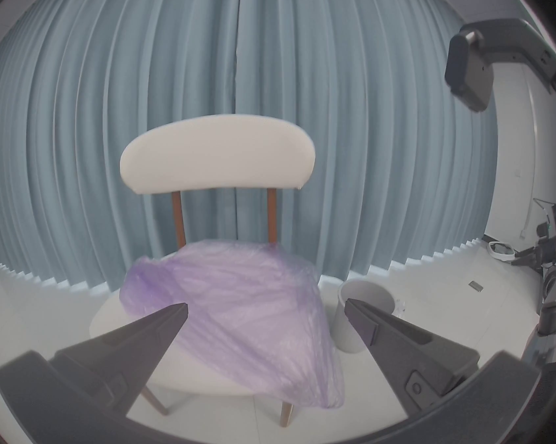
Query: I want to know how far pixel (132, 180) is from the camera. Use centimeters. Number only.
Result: 32.0
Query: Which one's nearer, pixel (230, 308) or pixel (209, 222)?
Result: pixel (230, 308)
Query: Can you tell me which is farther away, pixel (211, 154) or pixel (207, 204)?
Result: pixel (207, 204)
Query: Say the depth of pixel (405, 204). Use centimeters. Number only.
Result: 88.6
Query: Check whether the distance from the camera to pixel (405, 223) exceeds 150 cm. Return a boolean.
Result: false
